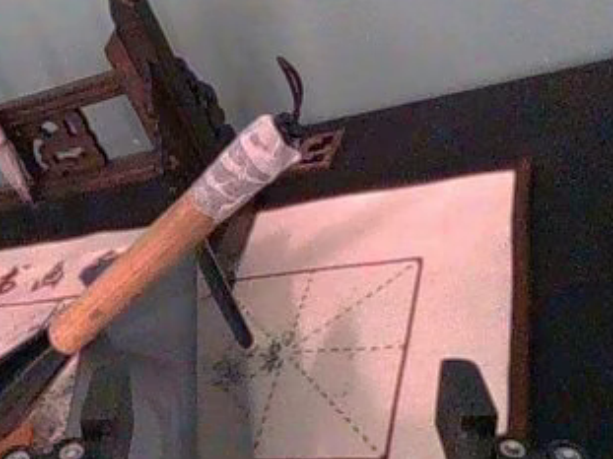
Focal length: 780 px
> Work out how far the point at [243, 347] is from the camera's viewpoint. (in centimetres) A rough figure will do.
Approx. 33 cm.
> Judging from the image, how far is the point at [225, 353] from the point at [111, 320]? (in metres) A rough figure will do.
Approx. 0.05 m.
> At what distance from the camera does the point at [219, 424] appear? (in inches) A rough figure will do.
Approx. 10 in.
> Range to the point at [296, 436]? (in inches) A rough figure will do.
Approx. 11 in.
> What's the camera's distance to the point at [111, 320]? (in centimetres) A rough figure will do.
Approx. 26 cm.
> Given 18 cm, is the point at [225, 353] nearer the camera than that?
No.
